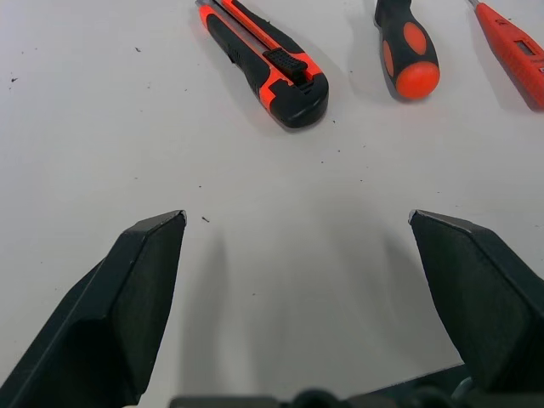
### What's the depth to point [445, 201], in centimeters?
Close to 14.8 cm.

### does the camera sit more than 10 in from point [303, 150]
No.

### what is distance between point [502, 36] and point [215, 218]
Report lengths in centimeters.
Around 19.6 cm, point to point.

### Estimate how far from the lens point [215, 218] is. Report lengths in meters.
Depth: 0.156 m.

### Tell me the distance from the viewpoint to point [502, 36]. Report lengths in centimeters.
19.4 cm.

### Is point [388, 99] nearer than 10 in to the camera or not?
Yes.

